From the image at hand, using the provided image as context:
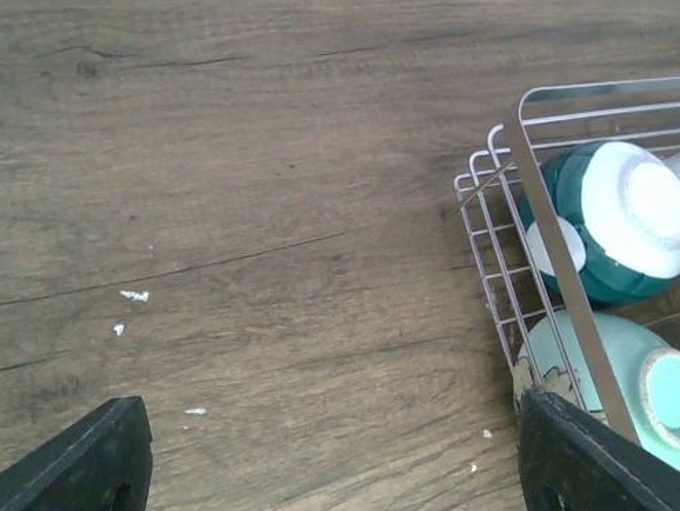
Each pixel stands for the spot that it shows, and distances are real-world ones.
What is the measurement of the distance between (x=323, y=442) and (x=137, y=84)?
0.800 feet

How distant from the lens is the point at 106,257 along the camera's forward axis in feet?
0.97

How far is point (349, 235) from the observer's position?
1.162ft

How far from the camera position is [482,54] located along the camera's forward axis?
1.464 ft

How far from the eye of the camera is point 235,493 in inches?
11.31

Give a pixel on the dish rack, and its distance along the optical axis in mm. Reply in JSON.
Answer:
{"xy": [524, 156], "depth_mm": 277}

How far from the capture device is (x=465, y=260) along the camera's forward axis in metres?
0.38

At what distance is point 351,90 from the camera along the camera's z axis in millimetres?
388

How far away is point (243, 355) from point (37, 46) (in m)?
0.22

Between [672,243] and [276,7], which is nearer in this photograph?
[672,243]

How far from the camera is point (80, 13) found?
33.0 cm

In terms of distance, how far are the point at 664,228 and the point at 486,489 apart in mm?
193

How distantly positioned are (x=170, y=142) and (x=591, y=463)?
0.31m

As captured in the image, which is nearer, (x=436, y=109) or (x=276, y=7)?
(x=276, y=7)

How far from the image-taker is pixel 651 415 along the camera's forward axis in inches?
11.22

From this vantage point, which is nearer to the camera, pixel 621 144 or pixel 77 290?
pixel 77 290

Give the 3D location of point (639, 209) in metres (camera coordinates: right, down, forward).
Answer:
(0.180, -0.028, 0.325)

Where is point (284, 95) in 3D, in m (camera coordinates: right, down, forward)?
(-0.038, -0.110, 0.367)
